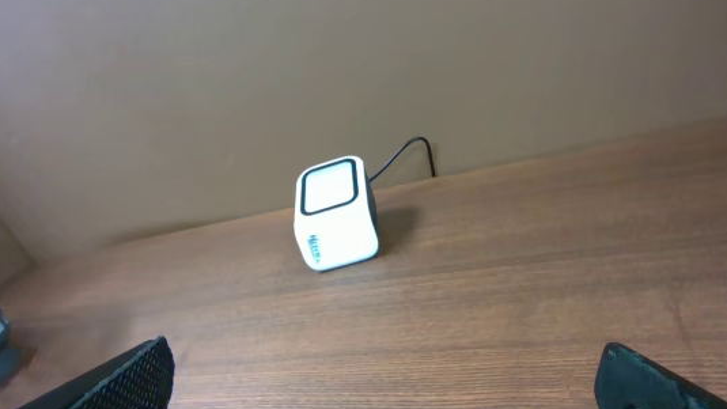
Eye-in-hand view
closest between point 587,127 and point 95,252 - point 587,127
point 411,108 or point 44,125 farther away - point 44,125
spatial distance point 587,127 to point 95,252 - 893 mm
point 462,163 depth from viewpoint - 618 mm
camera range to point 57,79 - 727 mm
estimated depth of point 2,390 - 531 mm
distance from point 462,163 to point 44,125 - 719 mm
